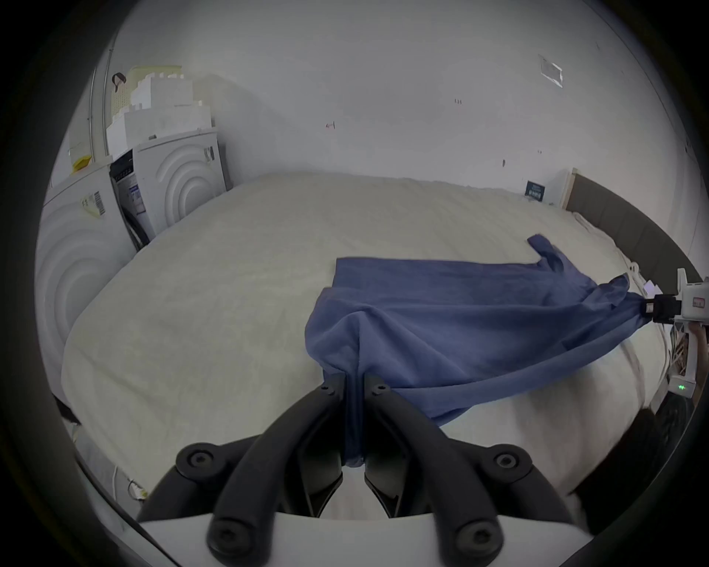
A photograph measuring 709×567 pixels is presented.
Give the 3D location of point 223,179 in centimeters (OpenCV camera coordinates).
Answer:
(-70.9, -56.5, 89.1)

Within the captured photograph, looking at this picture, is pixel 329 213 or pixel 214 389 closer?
pixel 214 389

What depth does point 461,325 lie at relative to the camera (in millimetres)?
221

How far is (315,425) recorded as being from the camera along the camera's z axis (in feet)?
0.214

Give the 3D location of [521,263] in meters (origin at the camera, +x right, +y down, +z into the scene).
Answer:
(0.345, -0.042, 0.345)

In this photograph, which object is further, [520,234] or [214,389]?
[520,234]

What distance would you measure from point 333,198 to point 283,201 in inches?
5.91

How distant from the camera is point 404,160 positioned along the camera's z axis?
943 mm

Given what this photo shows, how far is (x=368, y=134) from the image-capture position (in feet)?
2.857

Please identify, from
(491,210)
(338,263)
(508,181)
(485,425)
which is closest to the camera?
(485,425)

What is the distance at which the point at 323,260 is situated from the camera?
334mm

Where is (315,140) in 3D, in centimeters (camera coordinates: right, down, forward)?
(-20.0, -73.4, 89.7)

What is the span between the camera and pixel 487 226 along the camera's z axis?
482 millimetres

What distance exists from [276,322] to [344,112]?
3.441 feet

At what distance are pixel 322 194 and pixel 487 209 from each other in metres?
0.567

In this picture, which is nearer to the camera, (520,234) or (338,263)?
(338,263)

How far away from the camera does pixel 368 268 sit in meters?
0.310

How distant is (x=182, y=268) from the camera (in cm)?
32.1

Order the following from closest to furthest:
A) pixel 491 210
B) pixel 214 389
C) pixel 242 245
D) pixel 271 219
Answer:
pixel 214 389
pixel 242 245
pixel 271 219
pixel 491 210

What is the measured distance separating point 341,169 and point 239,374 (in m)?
1.069

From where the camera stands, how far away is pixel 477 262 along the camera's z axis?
0.341 metres

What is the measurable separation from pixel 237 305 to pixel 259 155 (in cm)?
107.0

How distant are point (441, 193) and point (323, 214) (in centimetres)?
48.5
